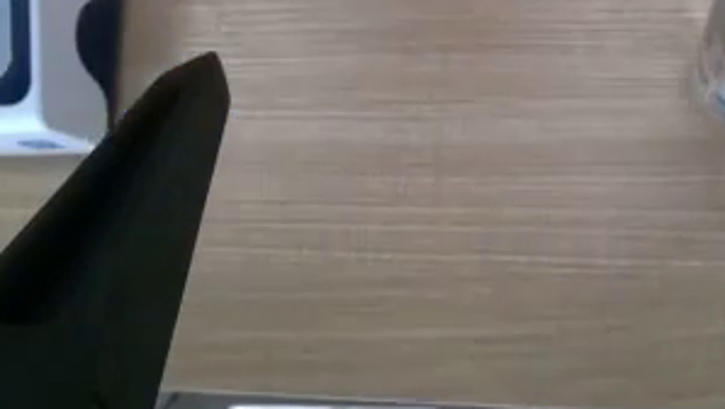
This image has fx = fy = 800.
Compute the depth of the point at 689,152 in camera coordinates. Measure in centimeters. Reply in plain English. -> Somewhere near 34.6 cm.
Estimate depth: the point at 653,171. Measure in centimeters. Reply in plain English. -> Approximately 35.1 cm.
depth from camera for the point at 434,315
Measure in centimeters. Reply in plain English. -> About 38.0 cm from the camera.
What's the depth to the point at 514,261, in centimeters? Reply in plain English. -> I'd say 36.9 cm.
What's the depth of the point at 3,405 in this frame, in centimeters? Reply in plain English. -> The camera is 7.4 cm from the point at 3,405.
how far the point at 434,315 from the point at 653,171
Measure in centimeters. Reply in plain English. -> That's roughly 12.1 cm.
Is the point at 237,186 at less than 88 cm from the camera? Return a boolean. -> true
